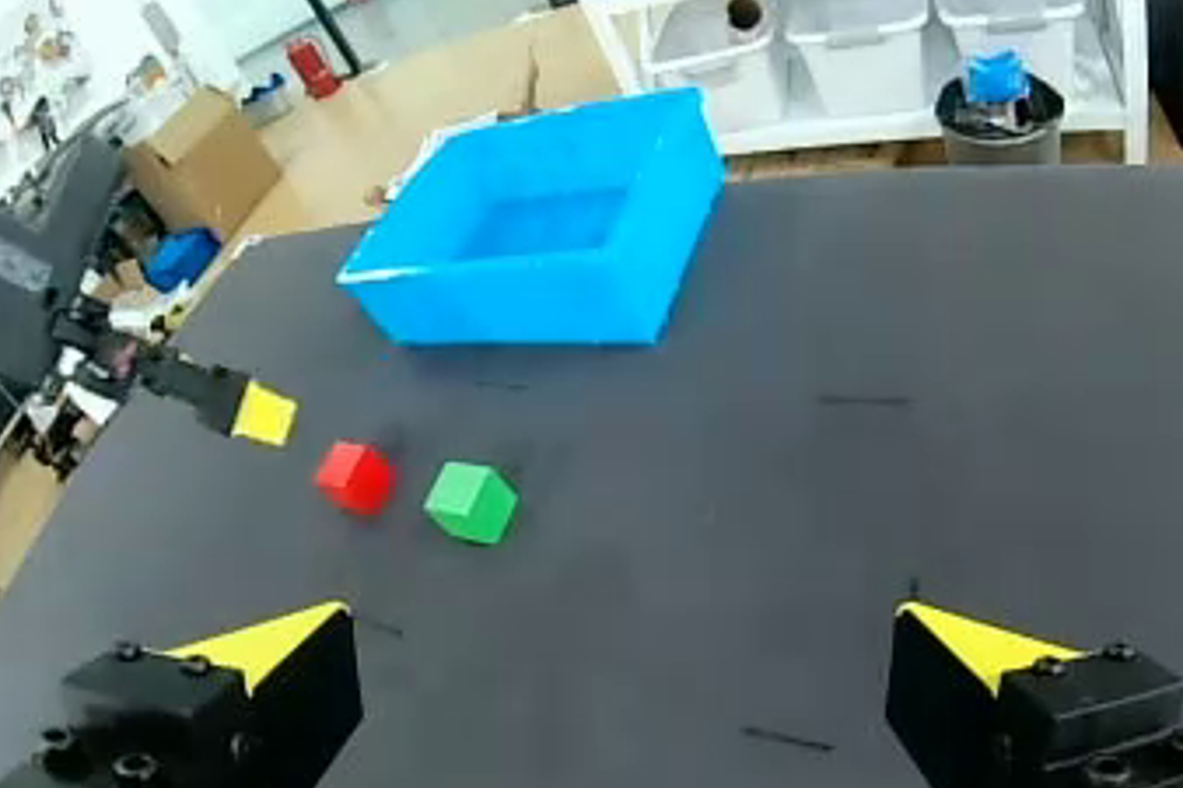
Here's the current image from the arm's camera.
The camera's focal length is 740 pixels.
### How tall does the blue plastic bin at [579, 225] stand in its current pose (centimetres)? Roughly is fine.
about 7 cm

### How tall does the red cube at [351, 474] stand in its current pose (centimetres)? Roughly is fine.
about 3 cm

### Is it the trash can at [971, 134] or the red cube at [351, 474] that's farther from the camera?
the trash can

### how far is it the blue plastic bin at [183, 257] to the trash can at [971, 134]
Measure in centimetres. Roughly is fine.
about 325 cm

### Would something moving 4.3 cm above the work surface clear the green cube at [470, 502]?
yes

